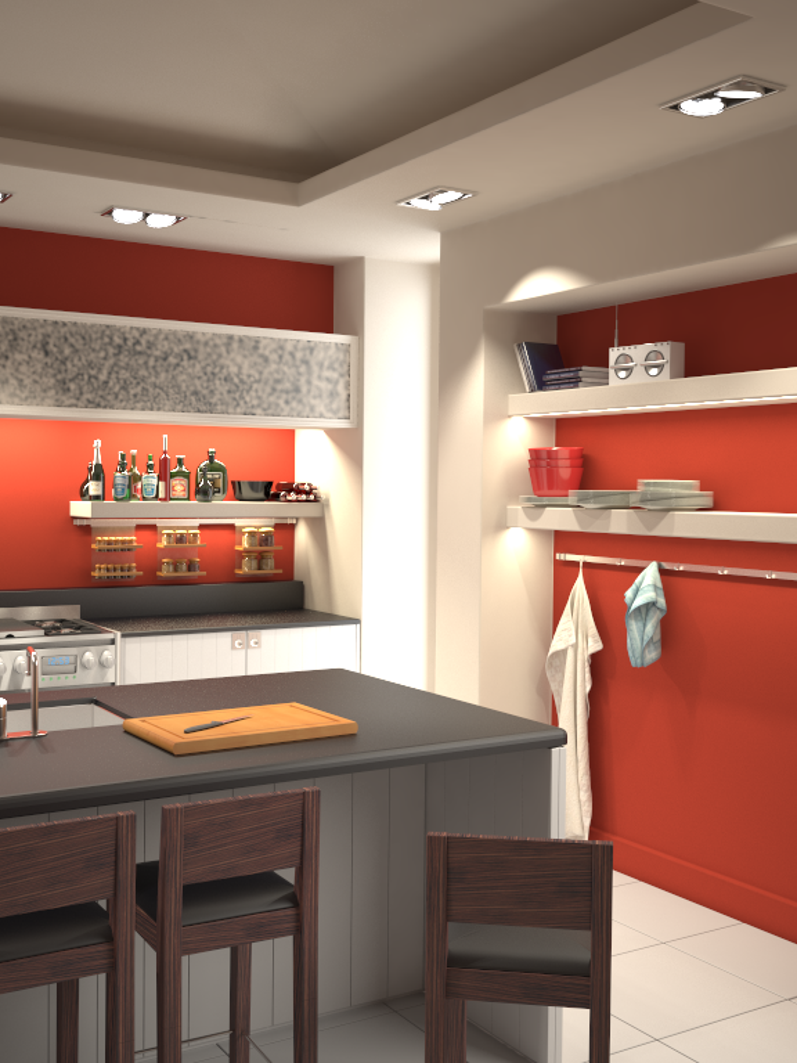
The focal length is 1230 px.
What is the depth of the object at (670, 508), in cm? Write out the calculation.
Endpoints: (630, 508), (711, 508)
True span ≈ 33.3 cm
Span in the image = 711 - 630 = 81 px
Depth = focal length * true span / span in the image = 1230 * 33.3 / 81 = 505.7 cm
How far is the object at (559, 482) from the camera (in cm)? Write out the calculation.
Endpoints: (528, 471), (582, 473)
True span ≈ 25.3 cm
Span in the image = sqrt((582 - 528)^2 + (473 - 471)^2) = 54 px
Depth = focal length * true span / span in the image = 1230 * 25.3 / 54 = 576.3 cm
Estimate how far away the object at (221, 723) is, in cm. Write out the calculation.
Endpoints: (183, 732), (251, 716)
True span ≈ 19.8 cm
Span in the image = sqrt((251 - 183)^2 + (732 - 716)^2) = 70 px
Depth = focal length * true span / span in the image = 1230 * 19.8 / 70 = 347.9 cm
